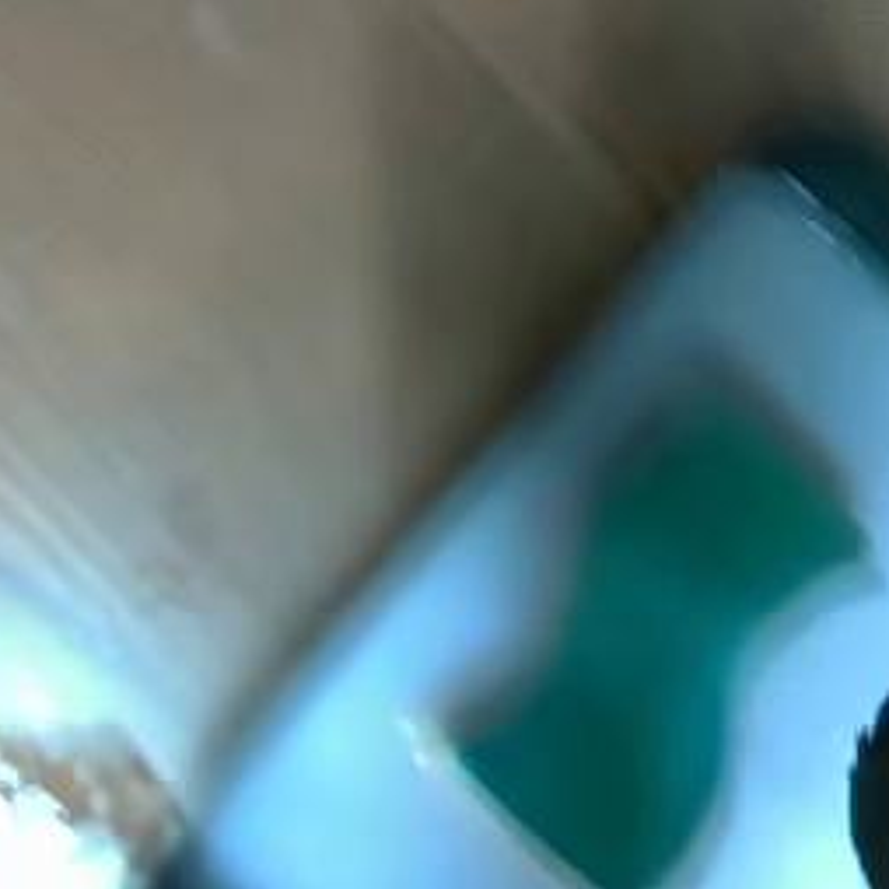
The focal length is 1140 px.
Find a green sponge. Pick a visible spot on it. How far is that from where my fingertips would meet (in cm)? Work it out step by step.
Where the fingertips would meet: pixel (405, 750), depth ≈ 9.5 cm
Green sponge: pixel (715, 533), depth ≈ 28.5 cm
Ahead = object depth - fingertip depth = 28.5 - 9.5 = 19.0 cm
Right of the fingertips ≈ 7.6 cm
Down from the fingertips ≈ 1.3 cm
Straight-line distance = sqrt(ahead^2 + right^2 + down^2) = sqrt(19.0^2 + 7.6^2 + 1.3^2) = 20.5 cm
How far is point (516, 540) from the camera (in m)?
0.306
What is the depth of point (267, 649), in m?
0.298
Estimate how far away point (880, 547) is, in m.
0.319
